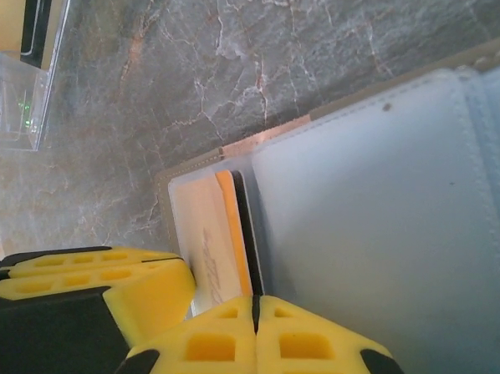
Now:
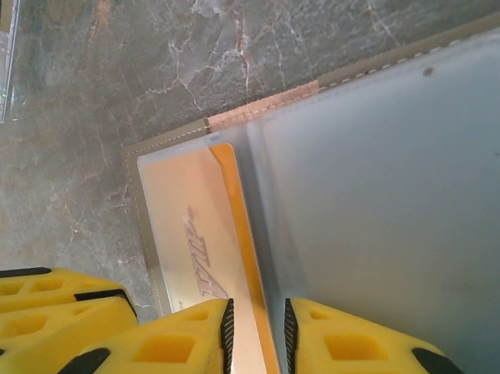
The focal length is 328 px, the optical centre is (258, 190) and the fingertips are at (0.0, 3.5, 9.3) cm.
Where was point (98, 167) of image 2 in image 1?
[125, 191]
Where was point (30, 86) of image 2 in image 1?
[64, 117]
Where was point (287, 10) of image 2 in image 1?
[301, 54]
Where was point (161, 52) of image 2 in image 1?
[188, 88]
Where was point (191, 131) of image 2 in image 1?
[208, 159]
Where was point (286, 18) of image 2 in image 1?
[300, 61]
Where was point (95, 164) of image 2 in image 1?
[123, 189]
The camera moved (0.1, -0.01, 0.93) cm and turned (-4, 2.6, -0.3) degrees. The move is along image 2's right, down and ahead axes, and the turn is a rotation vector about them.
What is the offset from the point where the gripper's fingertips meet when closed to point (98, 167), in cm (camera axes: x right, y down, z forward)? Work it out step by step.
In image 1: (125, 191)
Lens distortion: small
With the camera's turn undone = (125, 191) rotated by (4, -2.6, 0.3) degrees = (107, 167)
Disparity in x = 107 - 98 = 9 px, too small to triangulate
Depth by eye ≈ 17.7 cm
Right of the camera = (x - centre x) × depth / focal length = (98 - 258) × 17.7 / 328 = -8.6 cm
Down from the camera = (y - centre y) × depth / focal length = (167 - 190) × 17.7 / 328 = -1.2 cm
Offset = (right, down, depth) - fingertips = (-8.6, -1.2, 17.7) - (0.0, 3.5, 9.3) = (-8.6, -4.7, 8.4) cm
Would the fingertips close on that exact spot? no
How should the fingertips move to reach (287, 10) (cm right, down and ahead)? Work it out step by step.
In image 1: (301, 54)
Lens distortion: small
With the camera's turn undone = (301, 54) rotated by (4, -2.6, 0.3) degrees = (288, 27)
Disparity in y = 27 - 10 = 17 px
Pixels from centre = 27 - 190 = -163 px
Depth = (focal length × move down - pixels from centre × move ahead) / disparity = (328 × (-0.01) - (-163) × 0.93) / 17 = (-3.28 - (-151.59)) / 17 = 148.31 / 17 = 8.7 cm
Right of the camera = (x - centre x) × depth / focal length = (287 - 258) × 8.7 / 328 = 0.8 cm
Down from the camera = (y - centre y) × depth / focal length = (10 - 190) × 8.7 / 328 = -4.8 cm
Offset = (right, down, depth) - fingertips = (0.8, -4.8, 8.7) - (0.0, 3.5, 9.3) = (0.8, -8.3, -0.6) cm
Would the fingertips close on that exact spot? no
